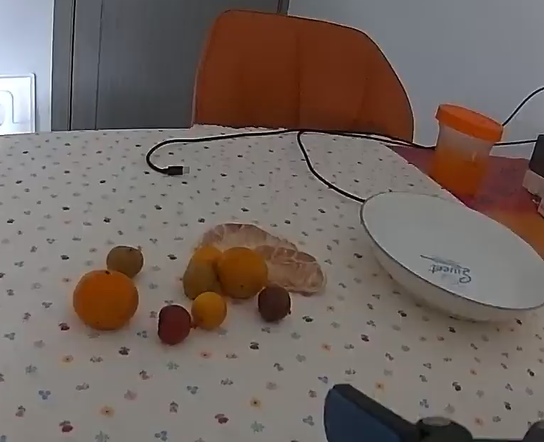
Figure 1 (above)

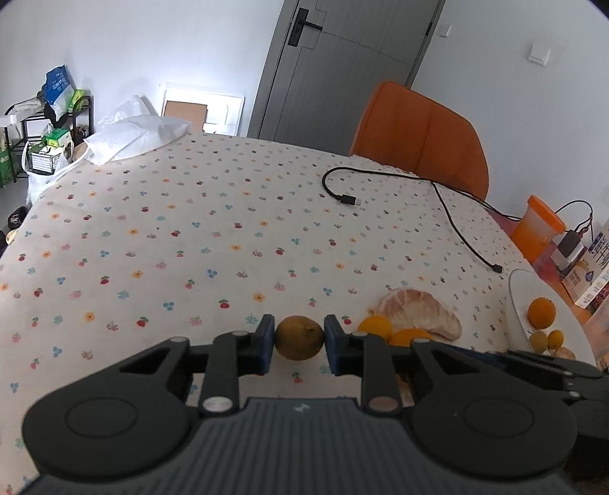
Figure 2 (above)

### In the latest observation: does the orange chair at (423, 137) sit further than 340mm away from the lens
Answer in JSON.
{"answer": true}

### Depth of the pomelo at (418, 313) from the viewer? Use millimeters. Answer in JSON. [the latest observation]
{"answer_mm": 206}

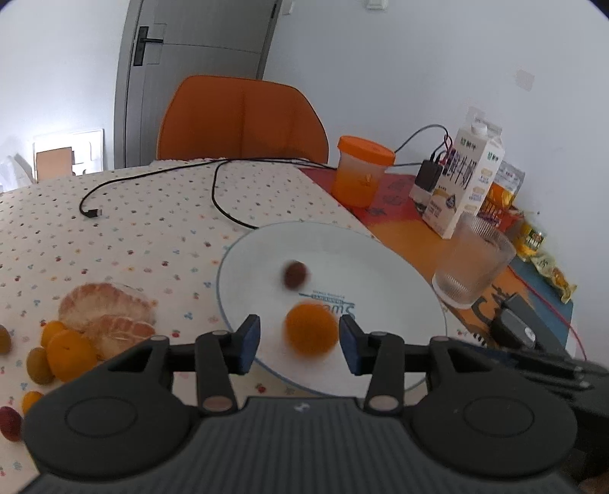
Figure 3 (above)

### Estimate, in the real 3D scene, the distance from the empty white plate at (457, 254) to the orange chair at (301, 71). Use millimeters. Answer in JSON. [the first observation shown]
{"answer_mm": 612}

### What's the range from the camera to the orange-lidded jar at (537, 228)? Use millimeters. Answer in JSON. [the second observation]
{"answer_mm": 394}

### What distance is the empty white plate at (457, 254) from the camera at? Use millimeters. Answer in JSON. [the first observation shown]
{"answer_mm": 527}

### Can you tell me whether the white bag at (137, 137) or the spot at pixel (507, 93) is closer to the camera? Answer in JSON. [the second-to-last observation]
{"answer": "white bag at (137, 137)"}

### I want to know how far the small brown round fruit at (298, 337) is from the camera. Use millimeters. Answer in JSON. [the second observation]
{"answer_mm": 133}

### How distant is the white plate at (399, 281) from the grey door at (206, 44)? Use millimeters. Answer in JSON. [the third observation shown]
{"answer_mm": 1632}

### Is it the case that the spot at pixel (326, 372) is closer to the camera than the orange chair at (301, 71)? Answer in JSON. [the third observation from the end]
{"answer": true}

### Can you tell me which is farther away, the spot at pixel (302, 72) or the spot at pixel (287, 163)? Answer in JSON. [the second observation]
{"answer": "spot at pixel (302, 72)"}

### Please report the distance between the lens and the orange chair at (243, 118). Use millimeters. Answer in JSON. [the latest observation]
{"answer_mm": 697}

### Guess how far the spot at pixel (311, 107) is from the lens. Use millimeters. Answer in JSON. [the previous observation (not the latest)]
{"answer_mm": 1485}

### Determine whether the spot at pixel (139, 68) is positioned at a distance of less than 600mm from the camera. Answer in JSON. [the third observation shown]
{"answer": false}

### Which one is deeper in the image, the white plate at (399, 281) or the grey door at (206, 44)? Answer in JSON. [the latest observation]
{"answer": "grey door"}

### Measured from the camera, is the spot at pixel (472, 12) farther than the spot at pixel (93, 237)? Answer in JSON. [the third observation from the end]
{"answer": true}

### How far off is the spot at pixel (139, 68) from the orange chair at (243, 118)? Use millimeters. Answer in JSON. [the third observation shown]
{"answer_mm": 1014}

